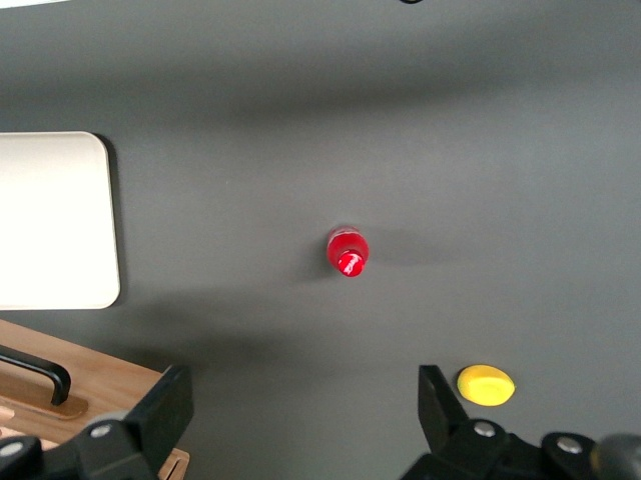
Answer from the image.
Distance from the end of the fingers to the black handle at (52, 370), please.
0.296 meters
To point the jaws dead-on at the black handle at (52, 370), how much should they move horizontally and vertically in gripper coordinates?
0.229 meters to the left, 0.083 meters down
